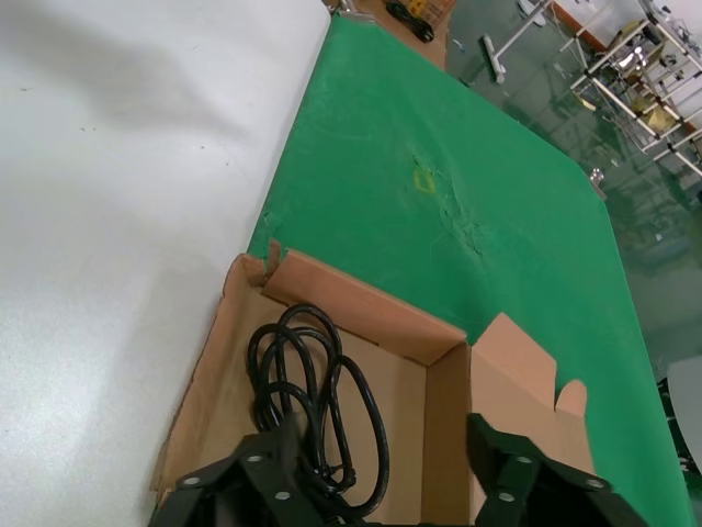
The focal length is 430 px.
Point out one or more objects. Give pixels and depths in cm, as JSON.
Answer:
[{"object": "coil", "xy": [312, 390], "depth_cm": 30.6}]

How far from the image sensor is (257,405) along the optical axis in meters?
0.298

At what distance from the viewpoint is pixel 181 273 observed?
0.326 metres

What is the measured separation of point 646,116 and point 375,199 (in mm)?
4298

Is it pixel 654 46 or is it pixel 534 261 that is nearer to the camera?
pixel 534 261

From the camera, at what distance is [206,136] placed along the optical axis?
400 mm

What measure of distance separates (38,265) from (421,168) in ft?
1.352

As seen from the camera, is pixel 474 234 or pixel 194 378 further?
pixel 474 234

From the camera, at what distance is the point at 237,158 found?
407mm

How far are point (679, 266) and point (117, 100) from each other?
3690mm

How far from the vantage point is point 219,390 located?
11.53 inches

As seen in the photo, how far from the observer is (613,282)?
26.63 inches

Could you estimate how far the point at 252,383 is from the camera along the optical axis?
0.308m

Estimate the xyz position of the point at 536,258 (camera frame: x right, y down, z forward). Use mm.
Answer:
(252, -10, 589)

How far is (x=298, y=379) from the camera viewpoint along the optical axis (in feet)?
1.078

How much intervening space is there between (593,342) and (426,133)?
1.180ft

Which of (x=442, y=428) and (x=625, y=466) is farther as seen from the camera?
(x=625, y=466)

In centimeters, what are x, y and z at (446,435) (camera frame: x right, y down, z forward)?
(7.5, 13.6, 34.5)
